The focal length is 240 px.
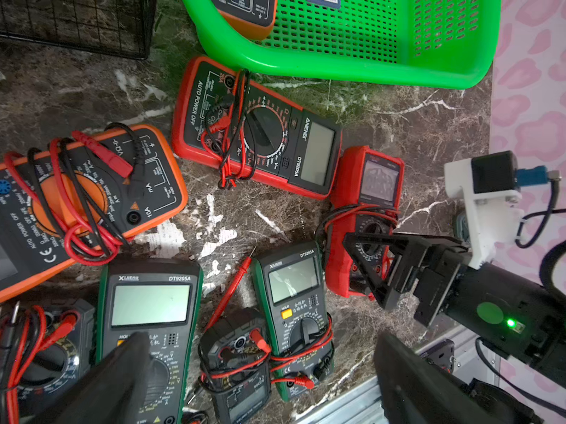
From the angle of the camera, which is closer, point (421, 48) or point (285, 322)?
point (285, 322)

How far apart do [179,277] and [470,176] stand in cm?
27.2

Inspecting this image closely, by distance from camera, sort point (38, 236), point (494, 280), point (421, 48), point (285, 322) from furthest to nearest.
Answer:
1. point (421, 48)
2. point (285, 322)
3. point (494, 280)
4. point (38, 236)

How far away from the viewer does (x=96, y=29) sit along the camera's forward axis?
0.187 metres

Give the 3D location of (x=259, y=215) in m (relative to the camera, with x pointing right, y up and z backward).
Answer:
(-0.029, -0.004, -0.281)

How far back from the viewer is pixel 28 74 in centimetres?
16.9

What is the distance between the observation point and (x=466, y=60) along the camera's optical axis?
0.316 m

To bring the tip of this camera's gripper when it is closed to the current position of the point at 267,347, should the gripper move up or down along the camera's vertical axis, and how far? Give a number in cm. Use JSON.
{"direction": "down", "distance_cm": 7.8}

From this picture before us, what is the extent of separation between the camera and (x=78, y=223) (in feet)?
0.503

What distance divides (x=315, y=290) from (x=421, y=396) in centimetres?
22.2

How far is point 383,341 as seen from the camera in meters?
0.096

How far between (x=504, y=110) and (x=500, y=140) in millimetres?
61

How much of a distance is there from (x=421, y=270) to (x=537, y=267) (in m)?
0.567

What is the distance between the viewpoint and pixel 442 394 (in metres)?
0.069

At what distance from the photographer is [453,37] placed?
1.074 ft

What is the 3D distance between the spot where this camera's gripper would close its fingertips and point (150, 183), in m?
0.151

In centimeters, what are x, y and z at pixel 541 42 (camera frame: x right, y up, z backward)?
(50.7, 31.4, -51.8)

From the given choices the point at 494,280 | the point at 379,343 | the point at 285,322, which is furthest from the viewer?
the point at 285,322

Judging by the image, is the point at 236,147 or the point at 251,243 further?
the point at 251,243

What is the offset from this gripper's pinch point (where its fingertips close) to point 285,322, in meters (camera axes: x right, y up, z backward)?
(0.010, -0.068, -0.179)

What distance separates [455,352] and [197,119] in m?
0.654

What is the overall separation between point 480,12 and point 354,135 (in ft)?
0.608

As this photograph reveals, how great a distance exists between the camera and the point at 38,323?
0.491 ft

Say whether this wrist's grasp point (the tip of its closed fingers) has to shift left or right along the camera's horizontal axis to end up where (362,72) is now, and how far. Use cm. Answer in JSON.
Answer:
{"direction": "right", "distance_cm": 7.5}

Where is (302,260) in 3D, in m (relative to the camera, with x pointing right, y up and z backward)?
(0.021, -0.053, -0.283)

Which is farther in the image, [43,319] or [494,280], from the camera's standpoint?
[494,280]

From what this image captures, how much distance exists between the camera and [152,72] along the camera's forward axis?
0.212 m
